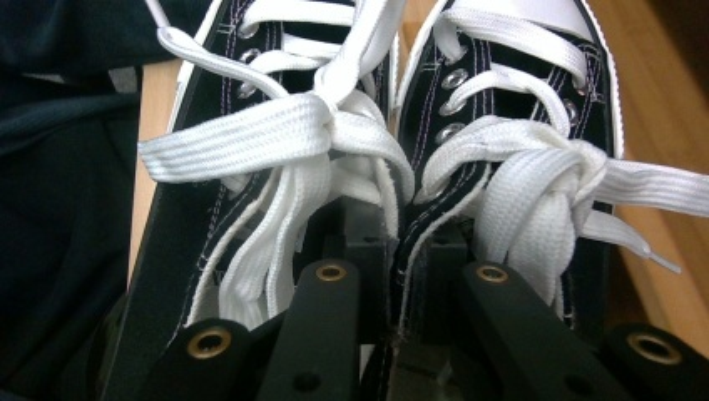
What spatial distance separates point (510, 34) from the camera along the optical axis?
14.0 centimetres

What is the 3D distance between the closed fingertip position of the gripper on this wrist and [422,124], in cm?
5.4

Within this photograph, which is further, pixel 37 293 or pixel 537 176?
pixel 37 293

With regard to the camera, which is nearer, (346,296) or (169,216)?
(346,296)

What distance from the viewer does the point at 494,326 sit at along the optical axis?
0.060m

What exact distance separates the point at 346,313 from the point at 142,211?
336mm

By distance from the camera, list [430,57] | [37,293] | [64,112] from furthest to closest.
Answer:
[64,112]
[37,293]
[430,57]

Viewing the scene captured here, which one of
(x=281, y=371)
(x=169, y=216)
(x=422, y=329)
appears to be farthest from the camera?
(x=169, y=216)

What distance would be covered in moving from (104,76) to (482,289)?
19.12 inches

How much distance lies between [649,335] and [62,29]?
0.487 m

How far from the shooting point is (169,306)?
11.9cm

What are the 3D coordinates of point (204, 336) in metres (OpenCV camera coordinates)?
(-0.025, 0.023, 0.060)

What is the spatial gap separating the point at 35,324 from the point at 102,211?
11.2 centimetres

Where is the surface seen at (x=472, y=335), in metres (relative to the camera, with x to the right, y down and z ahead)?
(0.023, 0.026, 0.069)

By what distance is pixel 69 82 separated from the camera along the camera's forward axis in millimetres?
409

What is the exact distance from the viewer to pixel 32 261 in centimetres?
33.0

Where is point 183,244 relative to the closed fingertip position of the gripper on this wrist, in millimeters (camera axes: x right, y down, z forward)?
(-68, 9, 12)

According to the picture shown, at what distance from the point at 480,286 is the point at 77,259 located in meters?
0.393

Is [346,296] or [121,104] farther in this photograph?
[121,104]

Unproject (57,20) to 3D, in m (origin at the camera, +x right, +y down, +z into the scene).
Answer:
(-0.285, -0.173, 0.348)

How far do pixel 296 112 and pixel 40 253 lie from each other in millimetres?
382

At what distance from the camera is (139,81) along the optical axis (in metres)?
0.406

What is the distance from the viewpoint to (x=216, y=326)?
6.2cm

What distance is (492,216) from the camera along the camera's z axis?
9.0 centimetres

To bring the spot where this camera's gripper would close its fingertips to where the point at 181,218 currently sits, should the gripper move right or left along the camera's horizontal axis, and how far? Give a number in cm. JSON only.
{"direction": "left", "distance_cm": 6.9}

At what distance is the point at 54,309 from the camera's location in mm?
327

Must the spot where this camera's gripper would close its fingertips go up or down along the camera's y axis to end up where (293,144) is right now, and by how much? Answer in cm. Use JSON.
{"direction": "up", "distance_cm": 1.9}
